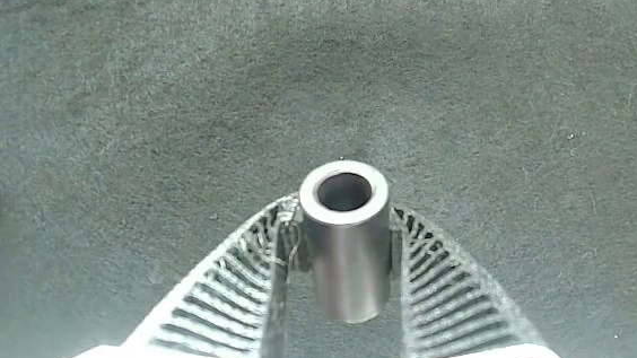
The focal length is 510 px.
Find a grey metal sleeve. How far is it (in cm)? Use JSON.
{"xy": [345, 258], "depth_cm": 11.7}
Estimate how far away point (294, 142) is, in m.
0.257
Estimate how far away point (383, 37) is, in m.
0.261
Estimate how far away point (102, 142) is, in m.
0.270
